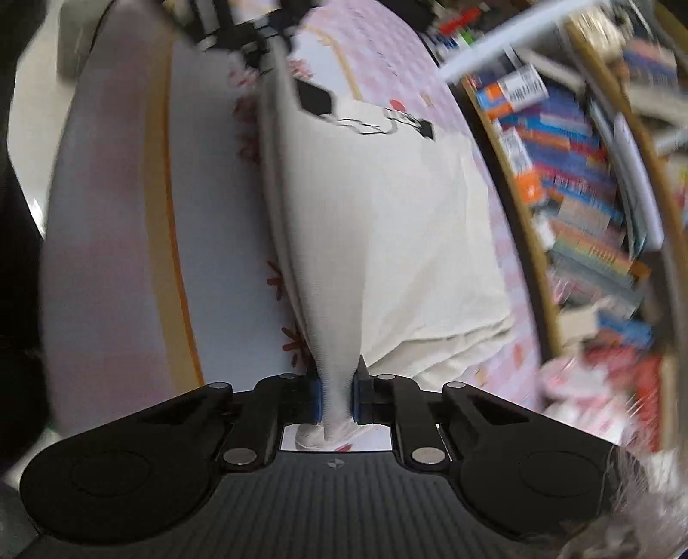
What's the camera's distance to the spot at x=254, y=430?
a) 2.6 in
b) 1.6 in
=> a) 2.6 in
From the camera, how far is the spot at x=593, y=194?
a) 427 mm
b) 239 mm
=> a) 427 mm
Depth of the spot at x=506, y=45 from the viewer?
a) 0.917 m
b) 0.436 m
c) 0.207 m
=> b) 0.436 m
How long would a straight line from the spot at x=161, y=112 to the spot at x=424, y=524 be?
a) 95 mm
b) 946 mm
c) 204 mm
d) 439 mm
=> c) 204 mm
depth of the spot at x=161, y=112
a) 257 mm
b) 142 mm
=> b) 142 mm
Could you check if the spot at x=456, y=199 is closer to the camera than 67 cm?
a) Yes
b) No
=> a) Yes
